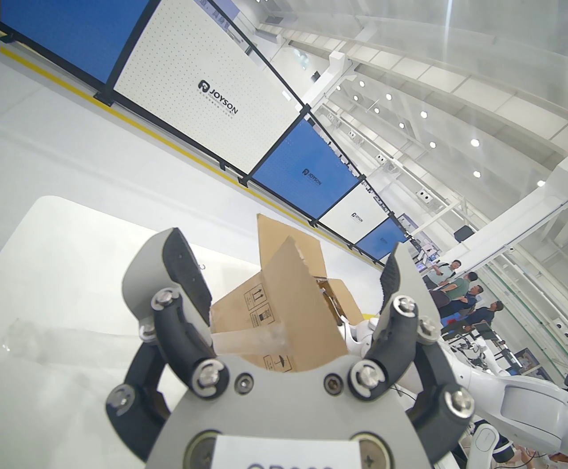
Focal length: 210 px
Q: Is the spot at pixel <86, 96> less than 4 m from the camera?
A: Yes
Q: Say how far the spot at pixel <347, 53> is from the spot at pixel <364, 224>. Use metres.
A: ~8.36 m
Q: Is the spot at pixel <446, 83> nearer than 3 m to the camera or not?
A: No
